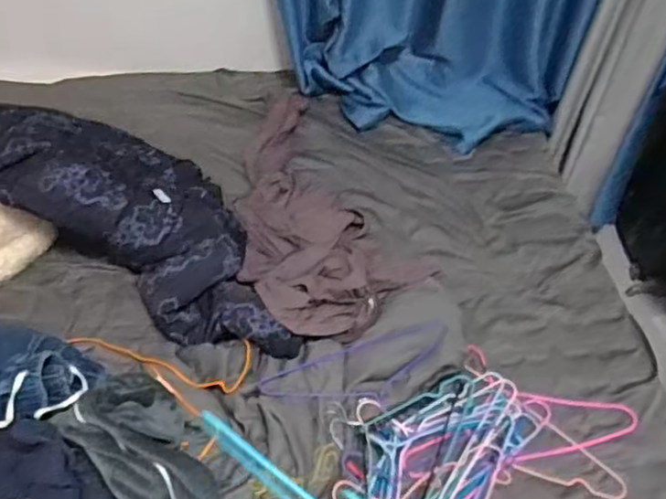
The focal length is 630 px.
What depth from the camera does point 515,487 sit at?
3.628 feet

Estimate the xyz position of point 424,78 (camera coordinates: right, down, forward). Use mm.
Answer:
(250, -474, 1746)

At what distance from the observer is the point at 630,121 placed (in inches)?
70.07

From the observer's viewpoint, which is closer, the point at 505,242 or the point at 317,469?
the point at 317,469

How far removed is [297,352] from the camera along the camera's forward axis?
1187 millimetres

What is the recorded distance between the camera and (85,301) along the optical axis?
4.290 feet

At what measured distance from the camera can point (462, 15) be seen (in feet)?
5.433

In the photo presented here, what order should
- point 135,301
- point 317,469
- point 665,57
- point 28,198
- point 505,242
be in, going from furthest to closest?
point 665,57, point 505,242, point 135,301, point 28,198, point 317,469

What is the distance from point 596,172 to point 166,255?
1.291 meters

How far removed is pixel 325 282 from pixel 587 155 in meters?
1.035

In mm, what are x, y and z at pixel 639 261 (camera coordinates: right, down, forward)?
(934, 36, 2003)

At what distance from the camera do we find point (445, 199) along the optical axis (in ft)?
5.284

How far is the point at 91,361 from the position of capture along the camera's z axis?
3.665 ft

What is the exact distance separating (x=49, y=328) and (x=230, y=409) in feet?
1.383

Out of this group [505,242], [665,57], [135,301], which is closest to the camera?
[135,301]

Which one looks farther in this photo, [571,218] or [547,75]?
[547,75]

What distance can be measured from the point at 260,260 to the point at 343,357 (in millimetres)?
282

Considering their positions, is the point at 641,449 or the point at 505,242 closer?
the point at 641,449

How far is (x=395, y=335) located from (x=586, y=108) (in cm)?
99.3

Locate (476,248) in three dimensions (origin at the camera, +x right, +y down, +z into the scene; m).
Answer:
(0.324, -0.004, 1.465)

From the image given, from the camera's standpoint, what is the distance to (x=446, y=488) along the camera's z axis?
3.497 feet

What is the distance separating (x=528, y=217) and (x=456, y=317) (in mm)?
382

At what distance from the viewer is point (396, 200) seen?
1.551 m
